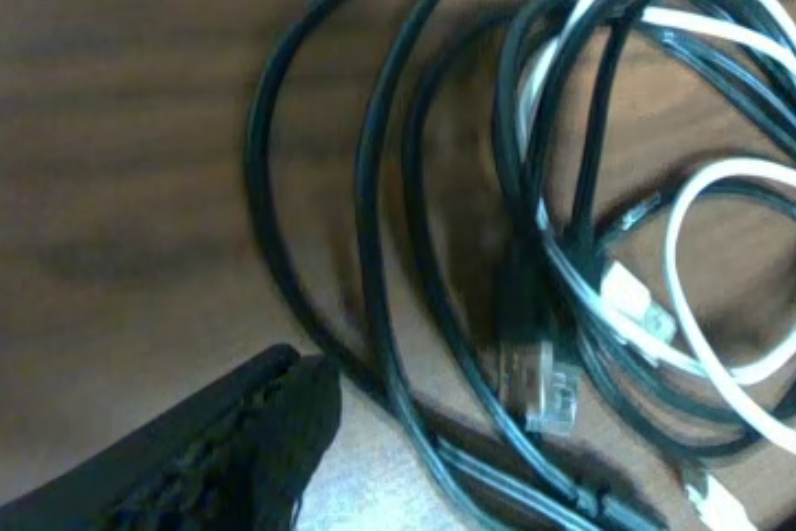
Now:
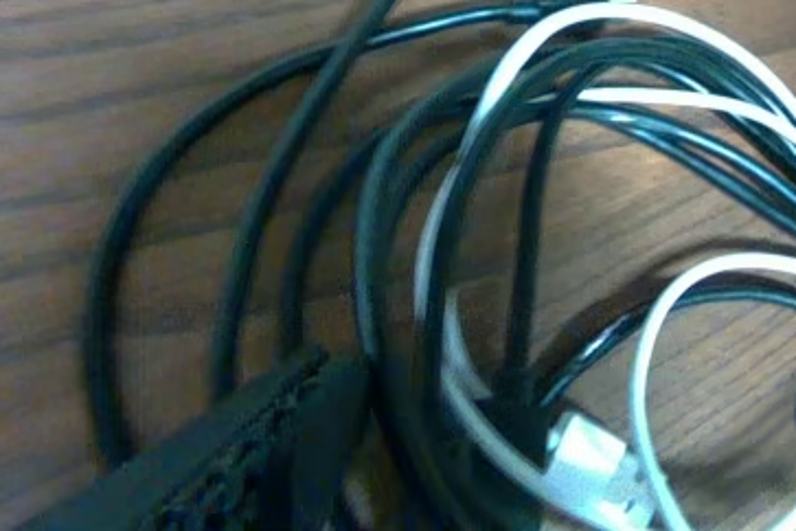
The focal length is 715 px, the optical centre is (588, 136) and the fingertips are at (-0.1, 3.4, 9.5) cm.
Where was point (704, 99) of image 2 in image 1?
[735, 32]
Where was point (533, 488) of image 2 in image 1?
[593, 309]
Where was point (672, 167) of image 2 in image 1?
[701, 85]
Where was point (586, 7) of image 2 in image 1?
out of view
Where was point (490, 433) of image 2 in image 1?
[562, 269]
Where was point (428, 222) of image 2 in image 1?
[522, 99]
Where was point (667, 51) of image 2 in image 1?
out of view
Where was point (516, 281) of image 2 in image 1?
[584, 158]
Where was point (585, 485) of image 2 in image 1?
[625, 314]
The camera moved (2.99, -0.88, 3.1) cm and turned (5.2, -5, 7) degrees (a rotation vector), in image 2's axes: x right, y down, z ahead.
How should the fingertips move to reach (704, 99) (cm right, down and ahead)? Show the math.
Same point in image 1: (735, 32)
Lens distortion: small
Without the rotation = (735, 32) rotated by (-5.2, 5, -7) degrees = (789, 75)
Disparity in x = 789 - 704 = 85 px
Pixels from centre = 789 - 588 = 201 px
Depth = (focal length · move right - pixels from centre · move ahead) / disparity = (715 · 2.99 - 201 · 3.1) / 85 = (2137.85 - 623.1) / 85 = 1514.75 / 85 = 17.8 cm
Right of the camera = (x - centre x) · depth / focal length = (704 - 588) · 17.8 / 715 = 2.9 cm
Down from the camera = (y - centre y) · depth / focal length = (99 - 136) · 17.8 / 715 = -0.9 cm
From the fingertips = (right, down, depth) - fingertips = (2.9, -0.9, 17.8) - (-0.1, 3.4, 9.5) = (3.0, -4.3, 8.3) cm
Is that point where the fingertips would close? no
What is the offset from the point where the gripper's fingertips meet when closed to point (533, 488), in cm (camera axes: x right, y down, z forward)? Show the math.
Same point in image 1: (593, 309)
Lens distortion: small
Without the rotation = (593, 309) rotated by (-5.2, 5, -7) degrees = (682, 375)
Disparity in x = 682 - 533 = 149 px
Pixels from centre = 682 - 588 = 94 px
Depth = (focal length · move right - pixels from centre · move ahead) / disparity = (715 · 2.99 - 94 · 3.1) / 149 = (2137.85 - 291.4) / 149 = 1846.45 / 149 = 12.4 cm
Right of the camera = (x - centre x) · depth / focal length = (533 - 588) · 12.4 / 715 = -1.0 cm
Down from the camera = (y - centre y) · depth / focal length = (488 - 136) · 12.4 / 715 = 6.1 cm
From the fingertips = (right, down, depth) - fingertips = (-1.0, 6.1, 12.4) - (-0.1, 3.4, 9.5) = (-0.9, 2.7, 2.9) cm
Is that point where the fingertips would close? no
